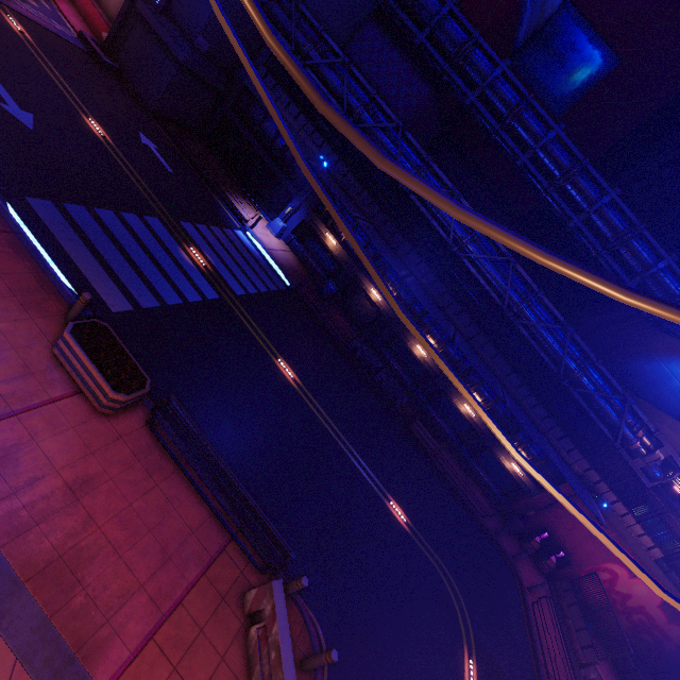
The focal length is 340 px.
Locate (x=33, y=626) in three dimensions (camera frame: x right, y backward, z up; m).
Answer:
(-4.78, -5.30, -4.47)

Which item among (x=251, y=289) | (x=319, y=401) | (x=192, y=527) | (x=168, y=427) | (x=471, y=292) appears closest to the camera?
(x=192, y=527)

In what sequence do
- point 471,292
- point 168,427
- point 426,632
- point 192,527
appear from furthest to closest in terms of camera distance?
point 471,292 → point 426,632 → point 168,427 → point 192,527

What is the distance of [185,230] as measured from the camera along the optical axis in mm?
16188

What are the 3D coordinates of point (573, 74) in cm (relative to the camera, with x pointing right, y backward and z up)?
(1866, -2720, 2121)

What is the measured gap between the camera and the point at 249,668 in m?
7.09

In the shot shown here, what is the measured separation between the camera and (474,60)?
20.9 metres

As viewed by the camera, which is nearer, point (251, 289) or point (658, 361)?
point (251, 289)

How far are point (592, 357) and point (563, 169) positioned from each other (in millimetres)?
11467

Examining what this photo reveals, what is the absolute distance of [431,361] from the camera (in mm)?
23250

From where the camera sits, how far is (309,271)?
24.9 m

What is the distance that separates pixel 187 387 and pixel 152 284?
4.35 metres

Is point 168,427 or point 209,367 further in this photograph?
point 209,367

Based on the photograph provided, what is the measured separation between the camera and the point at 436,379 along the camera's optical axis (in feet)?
76.9

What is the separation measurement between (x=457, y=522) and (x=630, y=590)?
47.4 ft

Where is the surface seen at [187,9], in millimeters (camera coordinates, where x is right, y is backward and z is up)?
(-8892, -19828, 19301)

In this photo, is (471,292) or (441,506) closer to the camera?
(441,506)

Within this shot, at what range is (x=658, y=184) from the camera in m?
28.5

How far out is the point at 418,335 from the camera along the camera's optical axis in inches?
76.7

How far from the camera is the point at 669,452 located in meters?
19.0

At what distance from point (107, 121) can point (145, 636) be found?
21.2 metres

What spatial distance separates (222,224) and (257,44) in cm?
1388

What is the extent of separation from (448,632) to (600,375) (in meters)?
17.1
